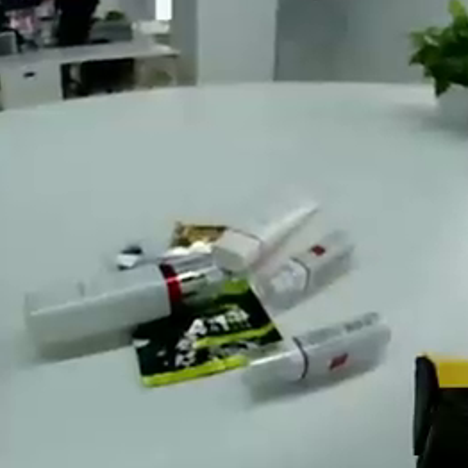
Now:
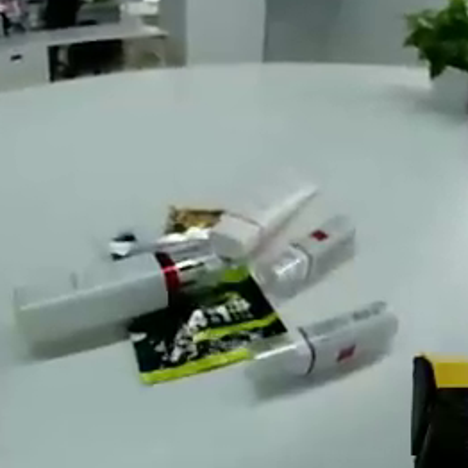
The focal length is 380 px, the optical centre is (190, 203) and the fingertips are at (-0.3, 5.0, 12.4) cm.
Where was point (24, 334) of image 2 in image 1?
[33, 339]
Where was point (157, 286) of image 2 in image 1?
[160, 295]
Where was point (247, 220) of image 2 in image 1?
[248, 235]
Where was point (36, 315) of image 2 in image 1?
[45, 320]
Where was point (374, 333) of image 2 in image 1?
[366, 343]
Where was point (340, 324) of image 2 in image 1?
[332, 334]
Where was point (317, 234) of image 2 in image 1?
[315, 249]
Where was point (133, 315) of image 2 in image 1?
[137, 322]
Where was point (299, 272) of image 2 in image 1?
[297, 284]
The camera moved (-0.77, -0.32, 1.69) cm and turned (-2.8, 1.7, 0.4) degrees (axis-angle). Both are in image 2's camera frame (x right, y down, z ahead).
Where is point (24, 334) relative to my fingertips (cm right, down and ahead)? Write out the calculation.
In image 1: (33, 339)
Lens distortion: too large to triangulate
Estimated depth ≈ 26.9 cm
Right of the camera ≈ -13.3 cm
Down from the camera ≈ 10.5 cm
From the fingertips = (right, down, depth) - fingertips = (-13.3, 10.5, 26.9) - (-0.3, 5.0, 12.4) = (-13.0, 5.5, 14.5) cm
Between the fingers? no
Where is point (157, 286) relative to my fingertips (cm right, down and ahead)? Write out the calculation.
In image 1: (160, 295)
Lens distortion: too large to triangulate
Estimated depth ≈ 28.5 cm
Right of the camera ≈ -2.5 cm
Down from the camera ≈ 6.4 cm
From the fingertips = (right, down, depth) - fingertips = (-2.5, 6.4, 28.5) - (-0.3, 5.0, 12.4) = (-2.2, 1.4, 16.1) cm
Between the fingers? no
